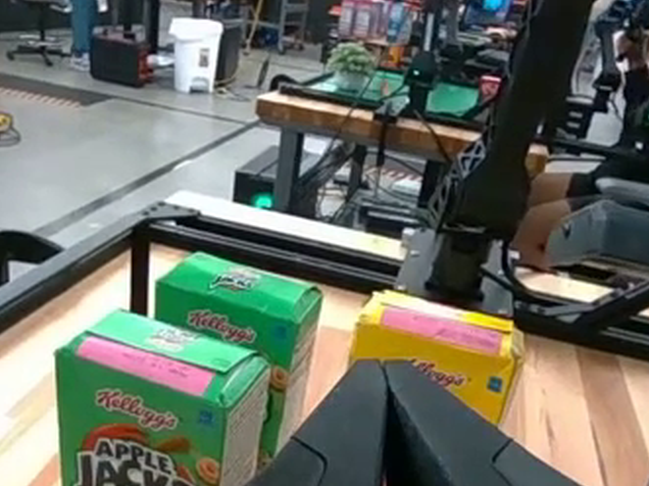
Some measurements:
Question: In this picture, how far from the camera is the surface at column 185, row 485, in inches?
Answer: Roughly 9.7 inches

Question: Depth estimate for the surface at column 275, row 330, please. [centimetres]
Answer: Roughly 29.5 centimetres

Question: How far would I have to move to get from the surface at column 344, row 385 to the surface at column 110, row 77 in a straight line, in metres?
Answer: Roughly 5.920 metres

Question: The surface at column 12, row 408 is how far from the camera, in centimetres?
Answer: Roughly 45.5 centimetres

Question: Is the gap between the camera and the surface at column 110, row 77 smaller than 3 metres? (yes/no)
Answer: No

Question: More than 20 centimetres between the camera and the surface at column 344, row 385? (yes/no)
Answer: No

